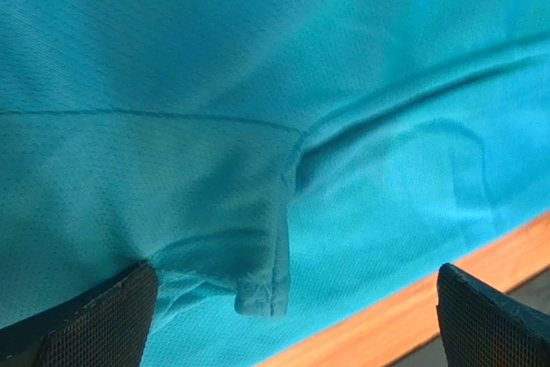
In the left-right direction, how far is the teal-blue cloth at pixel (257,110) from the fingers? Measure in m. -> 0.011 to the left
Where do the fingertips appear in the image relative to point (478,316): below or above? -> above
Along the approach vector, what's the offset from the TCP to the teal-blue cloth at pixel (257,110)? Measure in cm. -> 3.3
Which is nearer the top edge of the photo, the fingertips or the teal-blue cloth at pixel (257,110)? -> the teal-blue cloth at pixel (257,110)
